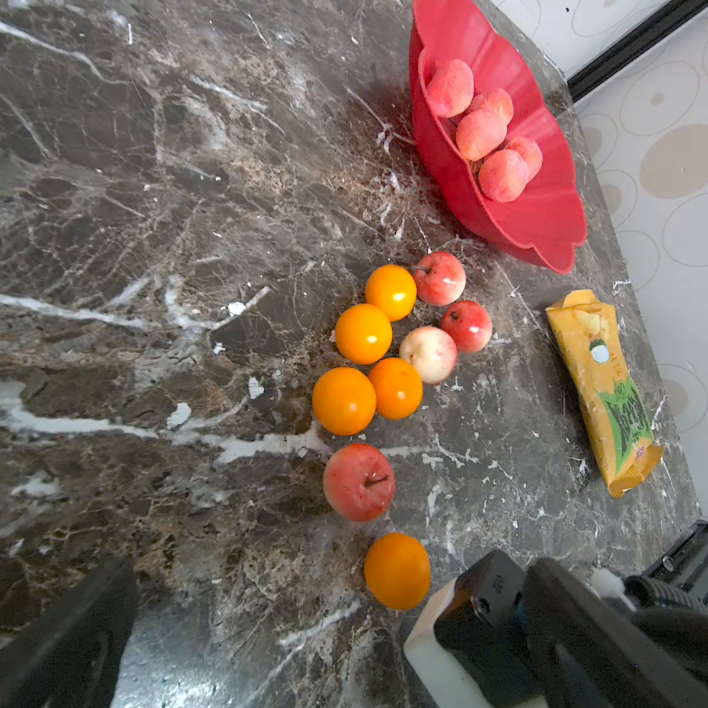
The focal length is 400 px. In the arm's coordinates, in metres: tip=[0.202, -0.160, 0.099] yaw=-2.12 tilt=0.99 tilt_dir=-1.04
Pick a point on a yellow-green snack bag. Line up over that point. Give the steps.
Yellow-green snack bag: at (608, 393)
Spot straight below the gripper: (197, 553)
Gap right in the picture ≈ 0.399 m
Gap up in the picture ≈ 0.121 m
Picture right, in the arm's axes = (cos(yaw), sin(yaw)) = (cos(-2.12), sin(-2.12)) = (-0.522, -0.853)
Picture up, in the arm's axes = (-sin(yaw), cos(yaw)) = (0.853, -0.522)
Move = gap right × picture right + gap up × picture up = 0.399 × (-0.522, -0.853) + 0.121 × (0.853, -0.522) = (-0.105, -0.404) m
New position = tip + move = (0.202, -0.160) + (-0.105, -0.404) = (0.097, -0.564) m
Distance to move = √((-0.105)² + (-0.404)²) = 0.417 m
Lined up to begin with (within 0.02 m)? 0.417 ≥ 0.02, so no
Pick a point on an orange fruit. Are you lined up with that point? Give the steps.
Orange fruit: at (397, 572)
Spot straight below the gripper: (197, 553)
Gap right in the picture ≈ 0.089 m
Gap up in the picture ≈ -0.011 m
Picture right, in the arm's axes = (cos(yaw), sin(yaw)) = (cos(-2.12), sin(-2.12)) = (-0.522, -0.853)
Picture up, in the arm's axes = (-sin(yaw), cos(yaw)) = (0.853, -0.522)
Move = gap right × picture right + gap up × picture up = 0.089 × (-0.522, -0.853) + (-0.011) × (0.853, -0.522) = (-0.056, -0.070) m
New position = tip + move = (0.202, -0.160) + (-0.056, -0.070) = (0.146, -0.230) m
Distance to move = √((-0.056)² + (-0.070)²) = 0.090 m
Lined up (within 0.02 m)? 0.090 ≥ 0.02, so no
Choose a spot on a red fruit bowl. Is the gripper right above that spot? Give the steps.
Red fruit bowl: at (539, 227)
Spot straight below the gripper: (197, 553)
Gap right in the picture ≈ 0.308 m
Gap up in the picture ≈ 0.268 m
Picture right, in the arm's axes = (cos(yaw), sin(yaw)) = (cos(-2.12), sin(-2.12)) = (-0.522, -0.853)
Picture up, in the arm's axes = (-sin(yaw), cos(yaw)) = (0.853, -0.522)
Move = gap right × picture right + gap up × picture up = 0.308 × (-0.522, -0.853) + 0.268 × (0.853, -0.522) = (0.068, -0.403) m
New position = tip + move = (0.202, -0.160) + (0.068, -0.403) = (0.270, -0.563) m
Distance to move = √(0.068² + (-0.403)²) = 0.409 m
Lined up (within 0.02 m)? 0.409 ≥ 0.02, so no
